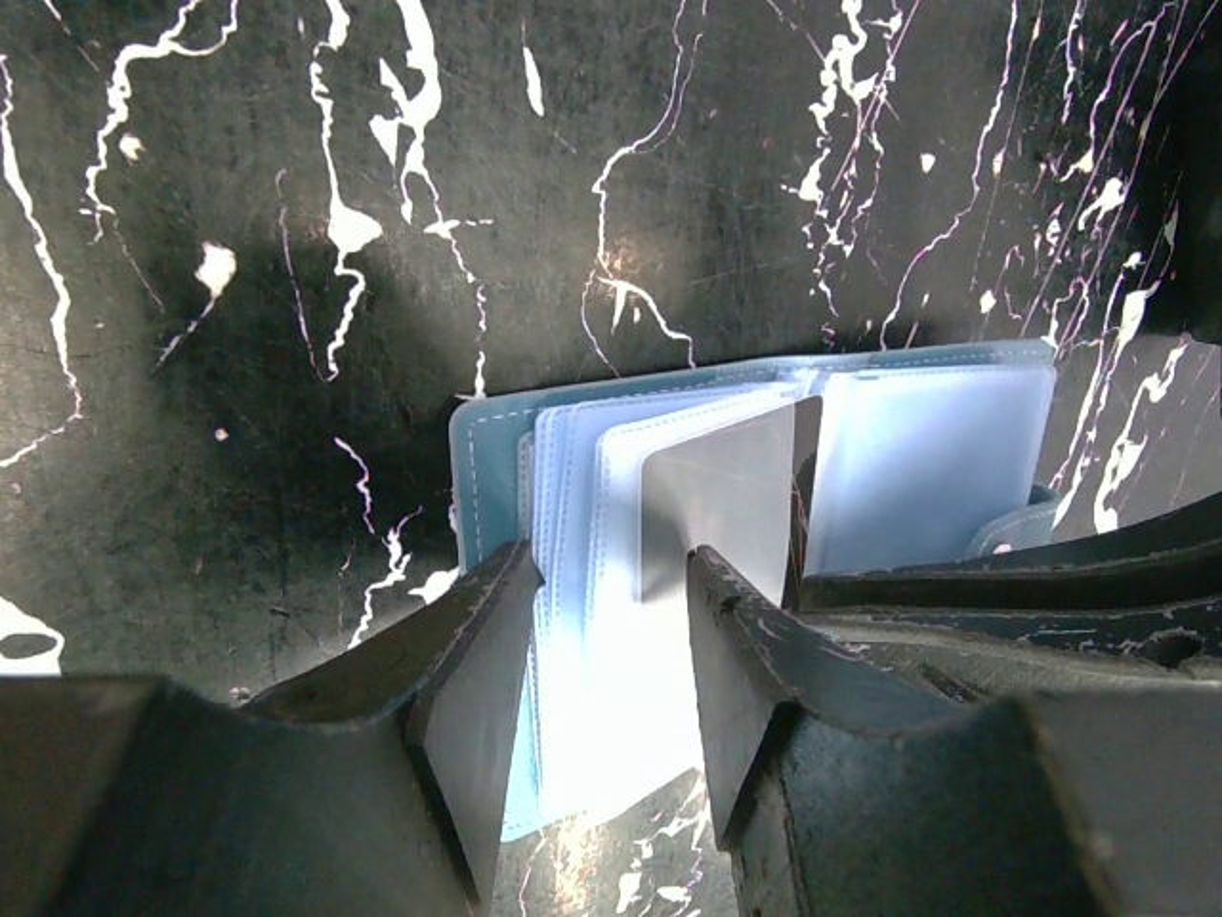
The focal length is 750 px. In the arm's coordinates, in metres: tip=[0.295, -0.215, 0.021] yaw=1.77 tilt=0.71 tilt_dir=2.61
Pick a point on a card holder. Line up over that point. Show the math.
Card holder: at (487, 449)
Going straight down, the gripper lands at: (599, 558)
Offset right in the picture ≈ -0.020 m
Offset up in the picture ≈ 0.024 m
Picture right, in the arm's axes = (cos(yaw), sin(yaw)) = (cos(1.77), sin(1.77)) = (-0.198, 0.980)
Picture up, in the arm's axes = (-sin(yaw), cos(yaw)) = (-0.980, -0.198)
Move = offset right · picture right + offset up · picture up = -0.020 · (-0.198, 0.980) + 0.024 · (-0.980, -0.198) = (-0.020, -0.024) m
Target = tip + move = (0.295, -0.215) + (-0.020, -0.024) = (0.275, -0.239) m
Length of the move = √((-0.020)² + (-0.024)²) = 0.031 m
Lined up before the move (within 0.02 m)? 0.031 ≥ 0.02, so no
